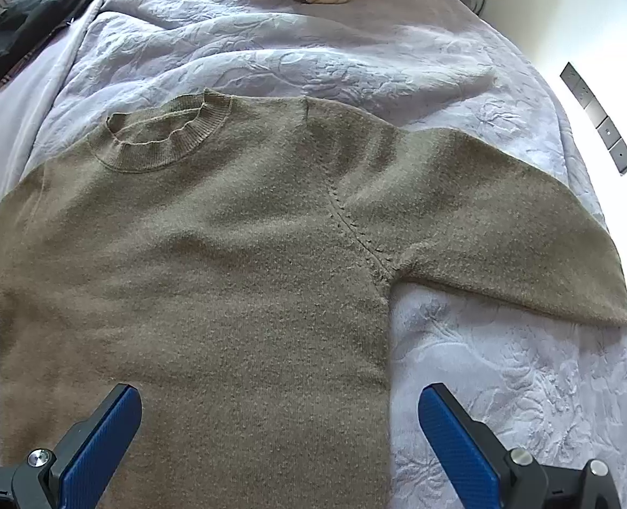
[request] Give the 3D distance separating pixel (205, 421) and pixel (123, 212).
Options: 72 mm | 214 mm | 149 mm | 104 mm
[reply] 214 mm
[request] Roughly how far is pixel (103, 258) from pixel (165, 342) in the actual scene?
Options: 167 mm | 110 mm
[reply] 110 mm
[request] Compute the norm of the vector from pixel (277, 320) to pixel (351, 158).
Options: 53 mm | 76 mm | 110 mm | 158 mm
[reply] 158 mm
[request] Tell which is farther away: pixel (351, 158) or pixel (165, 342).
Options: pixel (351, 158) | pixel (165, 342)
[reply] pixel (351, 158)
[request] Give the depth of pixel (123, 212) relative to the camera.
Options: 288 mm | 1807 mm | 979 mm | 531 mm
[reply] 288 mm
